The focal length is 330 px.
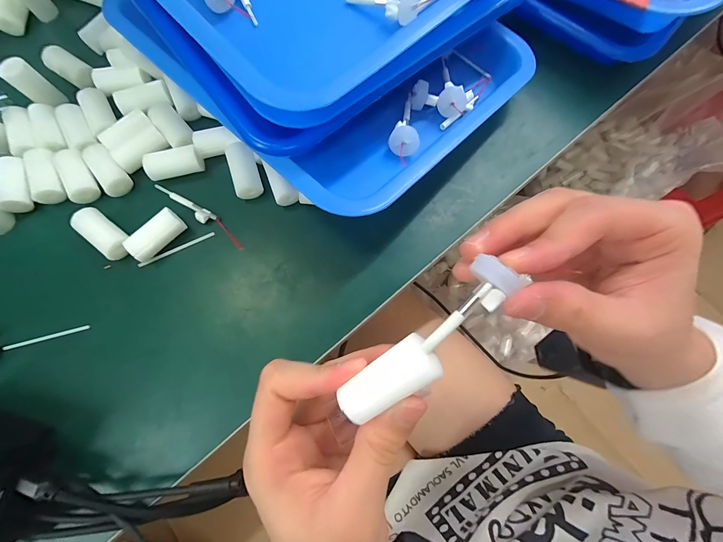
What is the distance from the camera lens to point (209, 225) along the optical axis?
0.853ft

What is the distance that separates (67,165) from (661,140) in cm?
111.2

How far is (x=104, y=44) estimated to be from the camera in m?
0.289

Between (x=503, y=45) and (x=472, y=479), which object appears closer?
(x=503, y=45)

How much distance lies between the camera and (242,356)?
24.8 centimetres

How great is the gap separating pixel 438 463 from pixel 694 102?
0.820 meters

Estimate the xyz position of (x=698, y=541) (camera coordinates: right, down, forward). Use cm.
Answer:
(23.7, 19.1, 23.5)

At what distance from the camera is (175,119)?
27.2 cm

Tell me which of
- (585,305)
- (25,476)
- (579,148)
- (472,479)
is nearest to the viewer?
(585,305)

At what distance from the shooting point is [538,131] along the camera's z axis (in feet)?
0.898

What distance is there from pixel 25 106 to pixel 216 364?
10.49 inches

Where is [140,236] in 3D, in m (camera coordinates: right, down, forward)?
(-0.158, -0.024, 0.239)

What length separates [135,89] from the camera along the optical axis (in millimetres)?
277

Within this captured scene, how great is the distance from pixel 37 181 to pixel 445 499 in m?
0.453

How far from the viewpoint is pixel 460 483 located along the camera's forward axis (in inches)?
13.36

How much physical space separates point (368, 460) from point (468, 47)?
1.038 ft

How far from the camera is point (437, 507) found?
331 millimetres

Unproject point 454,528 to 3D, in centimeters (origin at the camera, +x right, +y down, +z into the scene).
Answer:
(8.6, 23.8, 30.8)

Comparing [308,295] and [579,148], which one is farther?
[579,148]

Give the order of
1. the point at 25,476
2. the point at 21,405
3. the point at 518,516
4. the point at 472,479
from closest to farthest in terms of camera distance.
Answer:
the point at 25,476
the point at 21,405
the point at 518,516
the point at 472,479

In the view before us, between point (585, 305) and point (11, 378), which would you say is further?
point (11, 378)

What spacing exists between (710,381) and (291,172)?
0.829 feet

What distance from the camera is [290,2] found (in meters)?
0.228
